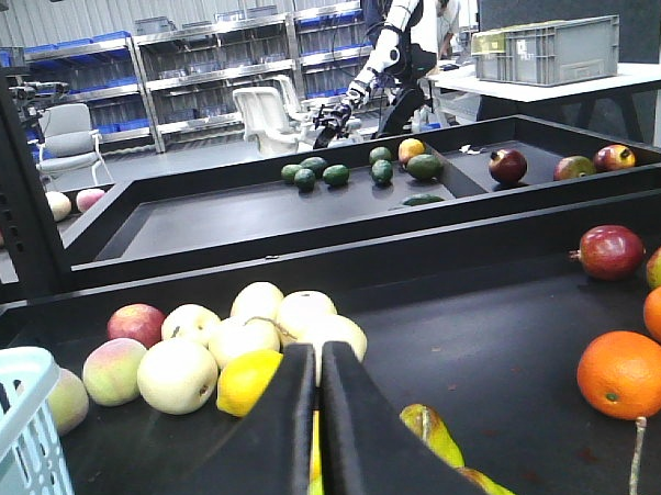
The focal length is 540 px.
Operator: For the TCP to reach the basket @ x=17, y=477, what translation is needed in the TCP frame? A rough figure will do.
Robot: Head 218 millimetres left, 236 millimetres down and 221 millimetres forward.
